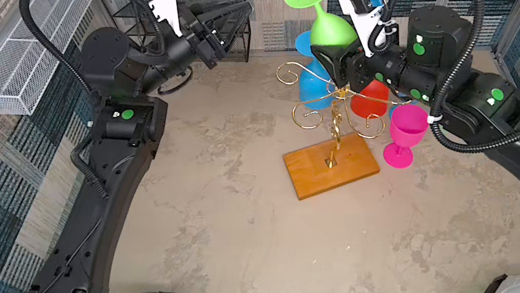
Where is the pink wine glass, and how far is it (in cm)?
(397, 155), 98.5 cm
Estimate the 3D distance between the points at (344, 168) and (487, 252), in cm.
36.0
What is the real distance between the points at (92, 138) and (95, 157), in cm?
2.7
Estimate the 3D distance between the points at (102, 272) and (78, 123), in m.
0.68
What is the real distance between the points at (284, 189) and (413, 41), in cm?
59.5
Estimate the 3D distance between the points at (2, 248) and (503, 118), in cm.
89.1
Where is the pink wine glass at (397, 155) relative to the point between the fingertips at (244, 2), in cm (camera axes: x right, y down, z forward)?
32.9, 29.5, 41.2
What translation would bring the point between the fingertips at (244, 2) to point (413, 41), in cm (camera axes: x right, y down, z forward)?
21.4, 7.2, -11.8
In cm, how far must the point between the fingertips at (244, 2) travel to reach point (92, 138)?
27.5
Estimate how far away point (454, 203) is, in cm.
91.6
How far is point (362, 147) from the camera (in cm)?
100.0
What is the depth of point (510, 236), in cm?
86.6
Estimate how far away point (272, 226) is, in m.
0.89
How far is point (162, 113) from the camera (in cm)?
53.8
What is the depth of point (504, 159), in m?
0.45
